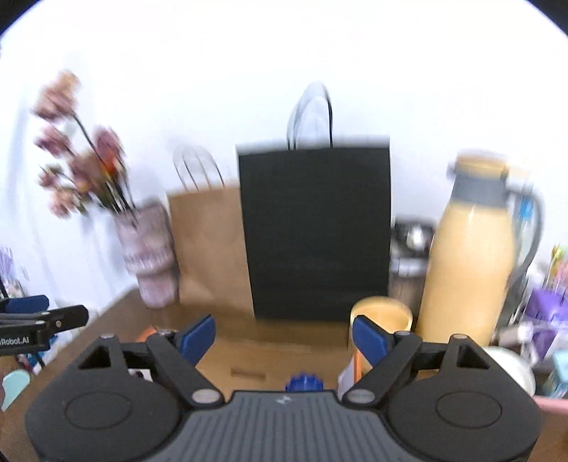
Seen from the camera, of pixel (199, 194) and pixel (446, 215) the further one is pixel (199, 194).
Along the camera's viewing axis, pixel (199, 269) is 566 mm out.
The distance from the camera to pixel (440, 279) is 316 mm.
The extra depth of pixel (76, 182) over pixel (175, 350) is 302 mm.
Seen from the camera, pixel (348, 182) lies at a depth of 388 mm.
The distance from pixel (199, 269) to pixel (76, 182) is 333 mm.
